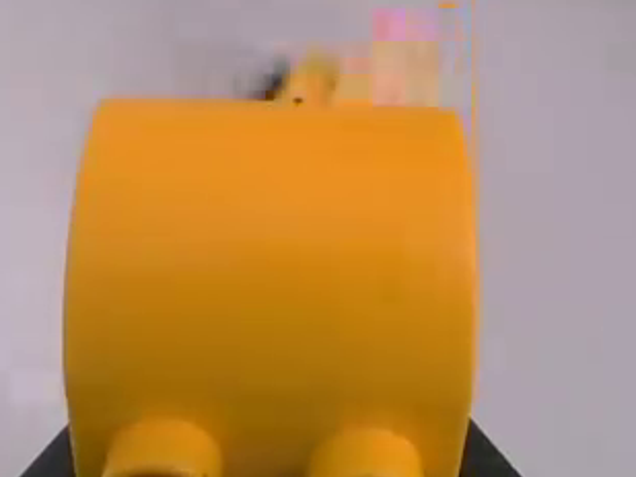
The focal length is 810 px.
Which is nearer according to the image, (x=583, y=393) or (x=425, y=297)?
(x=425, y=297)

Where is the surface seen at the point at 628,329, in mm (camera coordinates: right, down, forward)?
(102, 29, 276)

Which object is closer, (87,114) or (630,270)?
(87,114)

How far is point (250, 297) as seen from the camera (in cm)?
6.7

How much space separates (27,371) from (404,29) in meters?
0.169

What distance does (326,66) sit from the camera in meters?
0.222

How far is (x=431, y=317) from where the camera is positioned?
6.8 centimetres

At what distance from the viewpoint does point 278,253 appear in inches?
2.65

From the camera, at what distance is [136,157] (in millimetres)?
68

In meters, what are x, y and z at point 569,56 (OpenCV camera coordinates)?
(0.097, -0.071, 0.311)

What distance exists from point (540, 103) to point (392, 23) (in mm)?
63

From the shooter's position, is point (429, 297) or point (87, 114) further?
point (87, 114)

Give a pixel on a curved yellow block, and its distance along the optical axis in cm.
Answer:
(272, 286), 6.7 cm

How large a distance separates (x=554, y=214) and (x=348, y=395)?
22.5cm

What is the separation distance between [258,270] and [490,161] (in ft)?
0.721

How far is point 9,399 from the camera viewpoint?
0.187 metres

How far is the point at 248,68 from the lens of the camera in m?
0.245

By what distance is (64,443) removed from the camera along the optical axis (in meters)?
0.079
